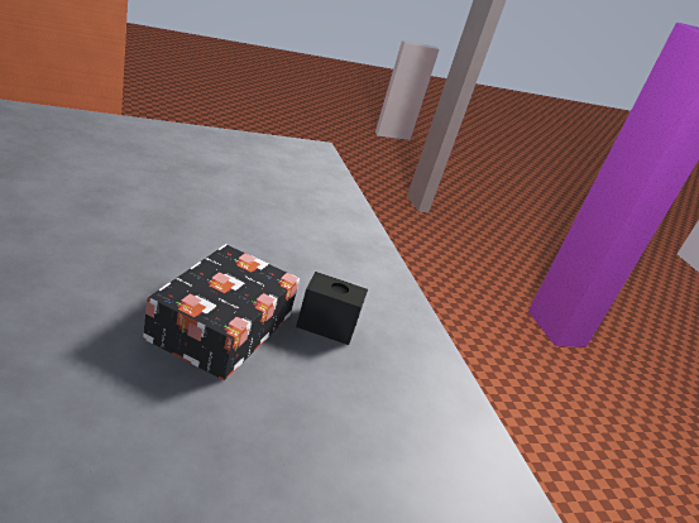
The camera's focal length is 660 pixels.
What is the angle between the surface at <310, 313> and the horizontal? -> Approximately 90 degrees
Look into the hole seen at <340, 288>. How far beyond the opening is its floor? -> Approximately 0.4 centimeters
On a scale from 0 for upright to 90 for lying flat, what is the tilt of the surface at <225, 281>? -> Approximately 90 degrees
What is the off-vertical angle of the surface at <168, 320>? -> Approximately 0 degrees
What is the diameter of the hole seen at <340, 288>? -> Approximately 2.0 centimeters
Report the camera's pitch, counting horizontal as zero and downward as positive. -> Approximately 29 degrees
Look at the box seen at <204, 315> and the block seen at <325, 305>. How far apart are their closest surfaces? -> Approximately 1.1 centimeters
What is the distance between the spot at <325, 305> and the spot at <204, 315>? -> Approximately 14.1 centimeters
